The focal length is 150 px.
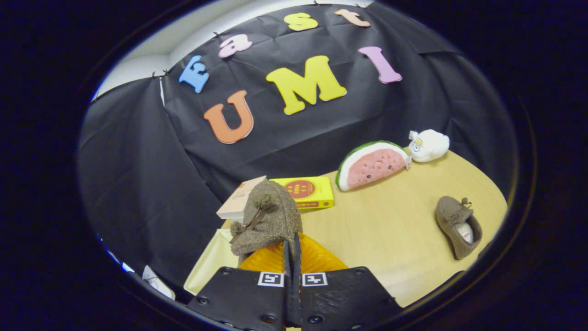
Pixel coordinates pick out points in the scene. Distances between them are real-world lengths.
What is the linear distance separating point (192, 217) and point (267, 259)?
3.398ft

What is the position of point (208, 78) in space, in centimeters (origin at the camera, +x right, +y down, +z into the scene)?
(-60.3, -68.0, 66.2)

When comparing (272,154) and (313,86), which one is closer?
(313,86)

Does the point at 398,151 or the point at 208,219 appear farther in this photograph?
the point at 208,219

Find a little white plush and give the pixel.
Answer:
(428, 145)

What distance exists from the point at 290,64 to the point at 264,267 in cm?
90.2

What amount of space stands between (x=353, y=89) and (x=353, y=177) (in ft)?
1.814

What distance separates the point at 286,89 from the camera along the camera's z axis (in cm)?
68.9

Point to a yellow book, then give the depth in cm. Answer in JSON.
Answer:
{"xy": [305, 192], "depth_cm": 52.7}

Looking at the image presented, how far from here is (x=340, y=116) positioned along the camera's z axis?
72.6 centimetres

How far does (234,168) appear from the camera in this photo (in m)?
0.903

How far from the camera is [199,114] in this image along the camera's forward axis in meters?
0.776

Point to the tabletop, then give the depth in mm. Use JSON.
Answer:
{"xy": [390, 230], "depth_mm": 298}

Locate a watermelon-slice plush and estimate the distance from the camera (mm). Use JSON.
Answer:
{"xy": [372, 165], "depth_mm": 482}

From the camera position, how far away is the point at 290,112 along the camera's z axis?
2.453 ft

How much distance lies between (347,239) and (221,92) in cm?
104.8

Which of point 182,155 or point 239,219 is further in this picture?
point 182,155

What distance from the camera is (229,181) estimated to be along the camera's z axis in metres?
0.959

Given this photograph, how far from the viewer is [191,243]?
2.233 ft

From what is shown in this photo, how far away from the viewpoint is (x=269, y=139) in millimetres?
816

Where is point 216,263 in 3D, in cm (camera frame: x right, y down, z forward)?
(-21.0, 28.0, 24.8)
